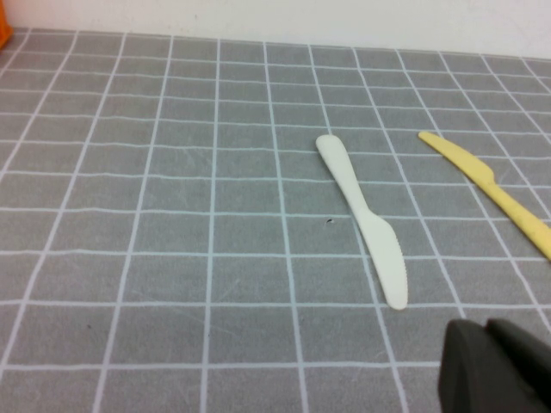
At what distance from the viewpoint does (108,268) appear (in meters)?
0.312

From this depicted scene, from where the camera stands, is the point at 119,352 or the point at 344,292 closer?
the point at 119,352

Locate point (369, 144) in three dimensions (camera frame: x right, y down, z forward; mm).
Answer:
(80, -62, 437)

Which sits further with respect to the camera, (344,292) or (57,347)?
(344,292)

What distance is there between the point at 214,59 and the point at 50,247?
10.99 inches

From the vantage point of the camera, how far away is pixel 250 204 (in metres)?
0.368

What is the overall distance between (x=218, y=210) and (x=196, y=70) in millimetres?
201

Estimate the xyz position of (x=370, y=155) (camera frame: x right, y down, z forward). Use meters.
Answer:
(0.079, -0.051, 0.425)

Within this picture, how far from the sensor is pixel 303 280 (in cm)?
32.0

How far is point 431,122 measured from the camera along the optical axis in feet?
1.546

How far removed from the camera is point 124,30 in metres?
0.545

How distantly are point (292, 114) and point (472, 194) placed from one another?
0.541ft

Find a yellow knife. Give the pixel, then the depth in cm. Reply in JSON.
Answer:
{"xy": [491, 194], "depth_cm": 39.7}

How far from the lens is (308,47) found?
0.563 meters

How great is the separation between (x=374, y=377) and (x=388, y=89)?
32.0 centimetres

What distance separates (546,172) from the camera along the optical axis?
1.406 feet

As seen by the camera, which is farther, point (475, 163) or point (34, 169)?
point (475, 163)

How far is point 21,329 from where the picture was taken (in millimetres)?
276

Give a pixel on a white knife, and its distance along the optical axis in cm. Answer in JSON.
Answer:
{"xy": [362, 219], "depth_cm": 36.3}
